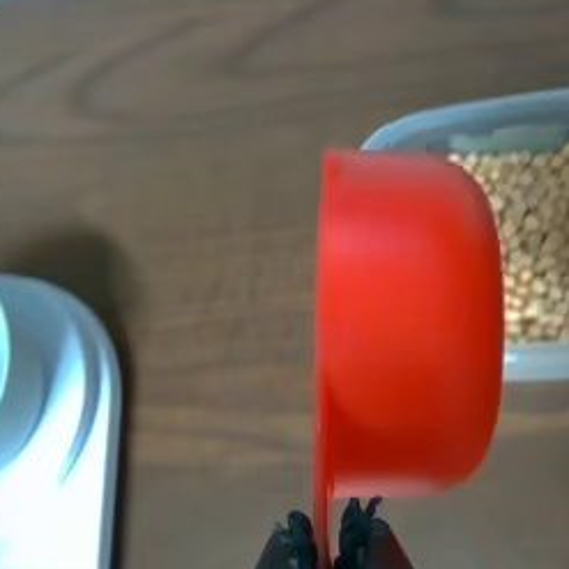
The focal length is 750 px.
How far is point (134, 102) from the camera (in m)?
0.477
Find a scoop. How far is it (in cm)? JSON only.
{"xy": [411, 296], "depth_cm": 9.3}
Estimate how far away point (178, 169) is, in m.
0.450
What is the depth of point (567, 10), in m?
0.410
